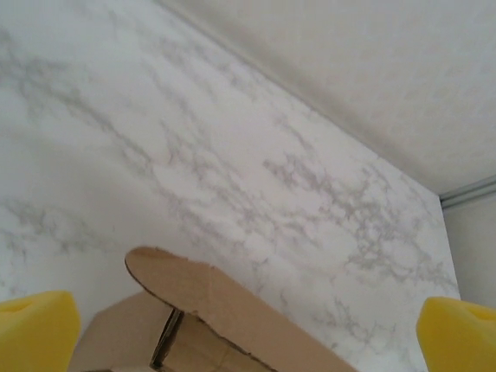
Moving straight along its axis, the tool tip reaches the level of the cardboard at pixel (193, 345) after 3.6 cm.
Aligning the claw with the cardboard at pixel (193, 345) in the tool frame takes 2.6 cm to the left and 6.1 cm down.
